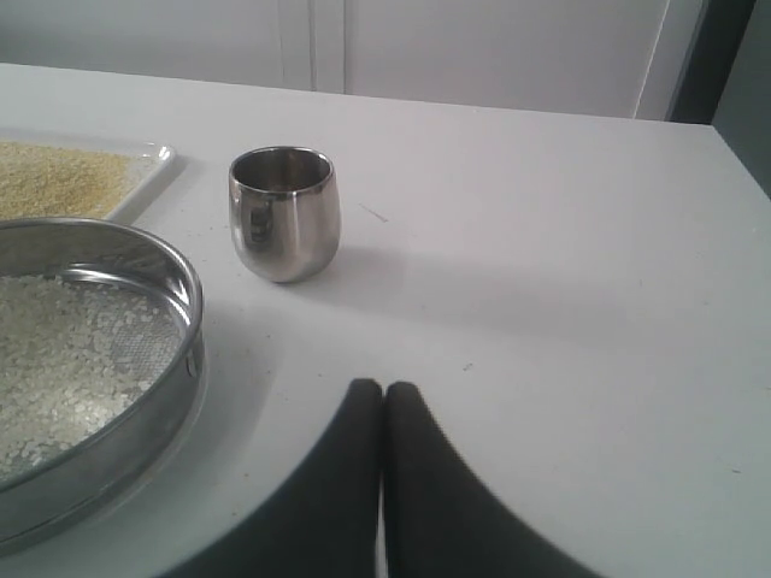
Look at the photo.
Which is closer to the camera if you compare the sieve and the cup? The sieve
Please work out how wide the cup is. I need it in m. 0.075 metres
